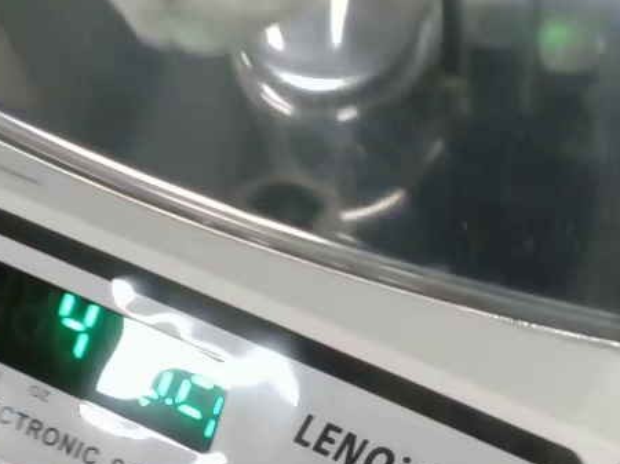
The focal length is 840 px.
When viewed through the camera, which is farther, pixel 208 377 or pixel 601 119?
pixel 208 377

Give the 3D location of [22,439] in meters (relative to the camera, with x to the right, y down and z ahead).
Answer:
(-0.073, 0.053, 0.211)

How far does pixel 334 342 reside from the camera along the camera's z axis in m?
0.183

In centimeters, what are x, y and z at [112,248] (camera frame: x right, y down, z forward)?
(-4.6, 0.4, 19.4)

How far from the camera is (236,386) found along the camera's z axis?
0.627ft

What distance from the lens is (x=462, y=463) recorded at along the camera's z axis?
0.179 meters

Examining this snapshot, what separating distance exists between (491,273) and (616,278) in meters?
0.022

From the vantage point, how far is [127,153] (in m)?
0.176

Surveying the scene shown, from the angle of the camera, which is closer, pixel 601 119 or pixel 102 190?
pixel 601 119

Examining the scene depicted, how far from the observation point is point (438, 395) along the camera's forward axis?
17.9 centimetres

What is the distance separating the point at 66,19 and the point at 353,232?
7.9 centimetres

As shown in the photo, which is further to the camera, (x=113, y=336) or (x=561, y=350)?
(x=113, y=336)

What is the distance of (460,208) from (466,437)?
0.160 feet

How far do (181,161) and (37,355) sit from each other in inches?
2.64

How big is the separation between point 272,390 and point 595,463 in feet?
0.225

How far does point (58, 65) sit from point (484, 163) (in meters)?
0.093

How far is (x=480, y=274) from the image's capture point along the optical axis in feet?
0.535

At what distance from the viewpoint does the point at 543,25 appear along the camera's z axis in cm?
17.9

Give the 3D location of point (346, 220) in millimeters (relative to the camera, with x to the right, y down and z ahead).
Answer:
(7, -2, 171)

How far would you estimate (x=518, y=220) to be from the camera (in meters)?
0.166

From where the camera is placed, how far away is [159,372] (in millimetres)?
196
